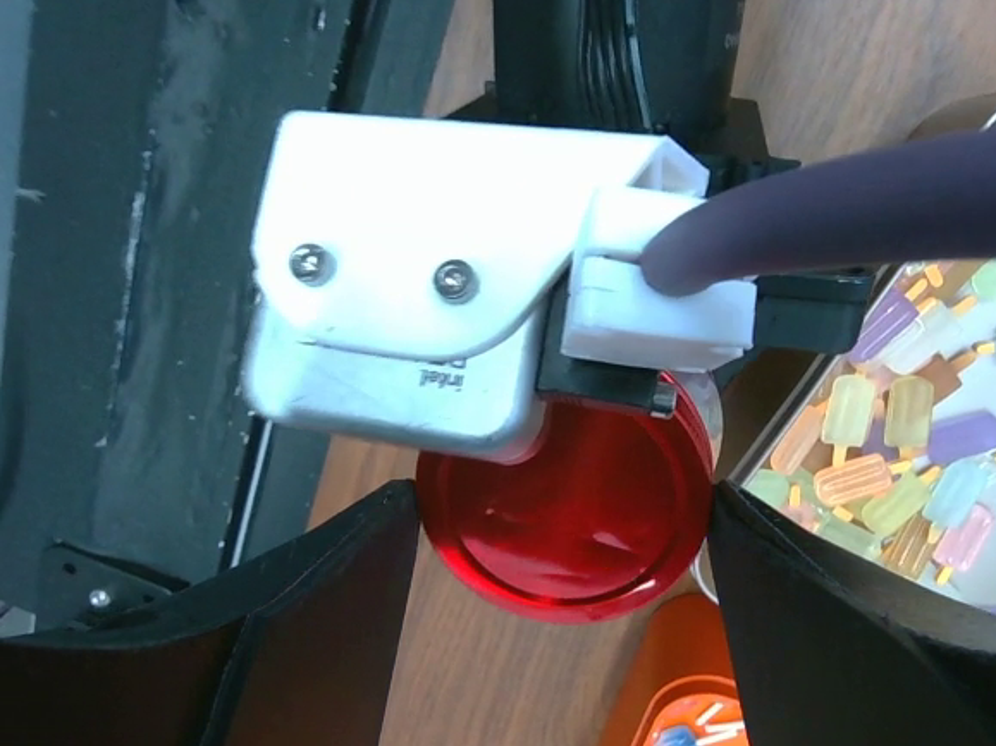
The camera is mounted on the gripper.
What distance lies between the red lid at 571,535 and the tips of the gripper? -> About 1.2 centimeters.
